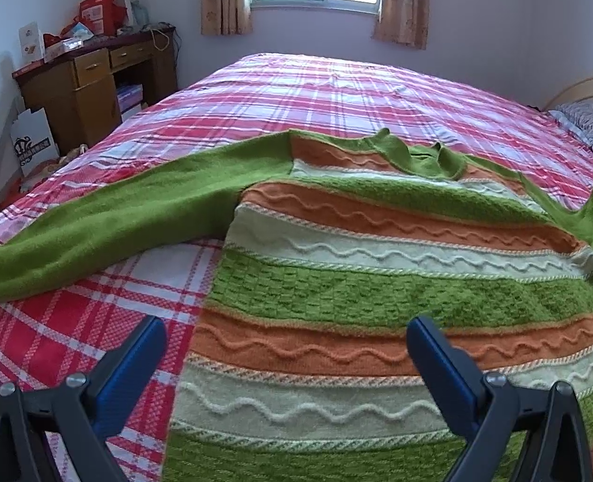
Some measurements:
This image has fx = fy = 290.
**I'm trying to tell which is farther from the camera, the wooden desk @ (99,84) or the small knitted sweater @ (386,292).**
The wooden desk.

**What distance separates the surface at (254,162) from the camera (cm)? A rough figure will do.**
31 cm.

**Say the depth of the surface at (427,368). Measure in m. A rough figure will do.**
0.09 m.

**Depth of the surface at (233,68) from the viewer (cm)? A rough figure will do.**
84 cm.

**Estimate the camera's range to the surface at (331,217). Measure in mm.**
231 mm.

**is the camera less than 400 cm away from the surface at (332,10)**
Yep.

